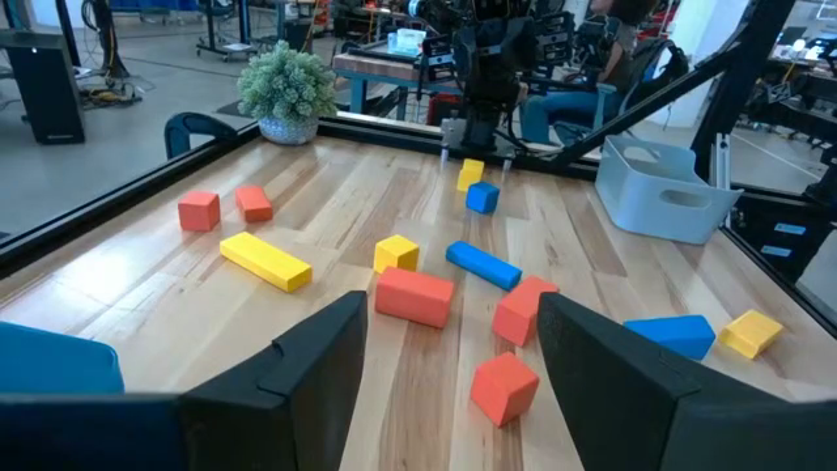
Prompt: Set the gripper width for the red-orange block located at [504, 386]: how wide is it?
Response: about 1.6 inches

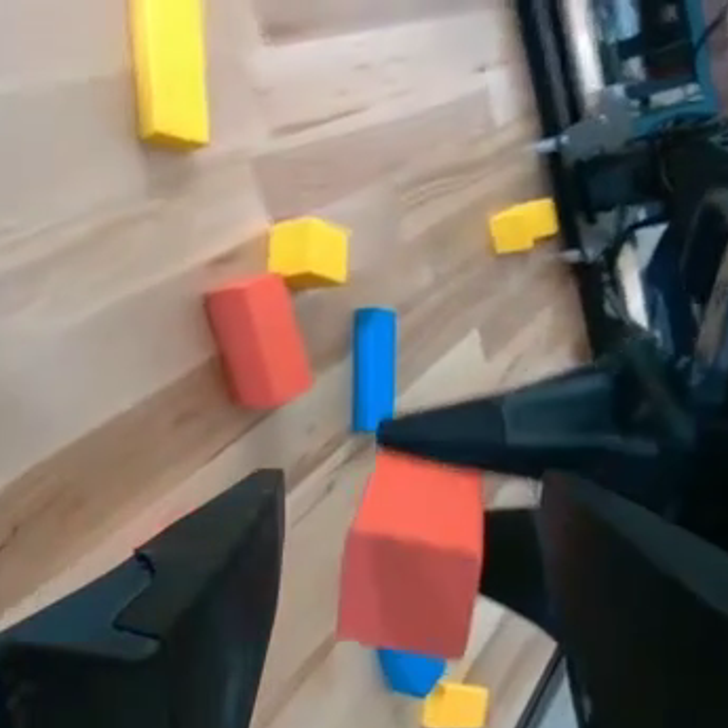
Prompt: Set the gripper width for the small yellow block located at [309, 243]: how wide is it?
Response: about 1.7 inches

